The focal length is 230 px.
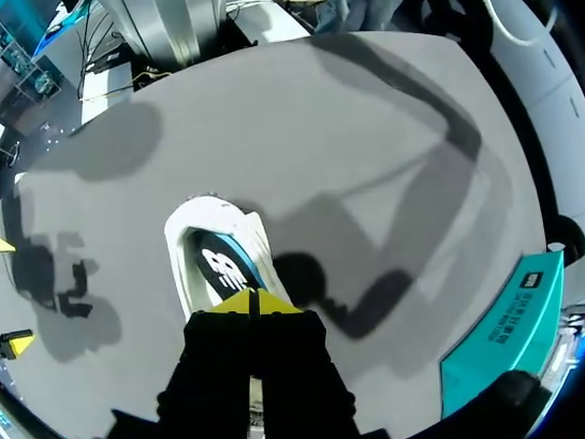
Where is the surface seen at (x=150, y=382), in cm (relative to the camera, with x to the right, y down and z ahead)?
(-18.4, 23.3, 20.7)

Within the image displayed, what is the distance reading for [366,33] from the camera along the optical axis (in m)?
0.34

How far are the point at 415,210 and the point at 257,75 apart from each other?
1.006ft

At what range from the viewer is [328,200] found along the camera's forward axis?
27.6 centimetres

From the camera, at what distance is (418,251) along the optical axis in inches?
11.22

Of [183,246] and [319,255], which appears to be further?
[319,255]

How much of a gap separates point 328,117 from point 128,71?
706mm

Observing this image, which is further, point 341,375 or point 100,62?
point 100,62

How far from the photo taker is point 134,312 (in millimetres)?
222

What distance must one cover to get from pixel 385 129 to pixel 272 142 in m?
0.18

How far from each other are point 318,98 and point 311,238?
0.20 m

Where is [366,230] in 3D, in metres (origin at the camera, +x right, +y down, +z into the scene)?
(0.094, 0.014, 0.278)

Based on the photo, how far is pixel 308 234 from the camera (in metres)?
0.27

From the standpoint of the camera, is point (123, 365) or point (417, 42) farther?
point (417, 42)

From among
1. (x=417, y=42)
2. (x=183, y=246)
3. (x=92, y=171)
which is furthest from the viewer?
(x=417, y=42)

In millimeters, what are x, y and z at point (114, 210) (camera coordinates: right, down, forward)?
(-236, -8, 235)

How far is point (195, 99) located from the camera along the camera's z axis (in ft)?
0.90

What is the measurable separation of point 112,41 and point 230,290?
1029mm

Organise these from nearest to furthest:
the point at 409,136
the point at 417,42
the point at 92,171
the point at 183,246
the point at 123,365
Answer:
the point at 183,246 < the point at 123,365 < the point at 92,171 < the point at 409,136 < the point at 417,42

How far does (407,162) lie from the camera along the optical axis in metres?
0.30

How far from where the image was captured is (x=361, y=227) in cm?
27.8

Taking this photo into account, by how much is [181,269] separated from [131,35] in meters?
0.69

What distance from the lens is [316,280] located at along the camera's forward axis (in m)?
0.26
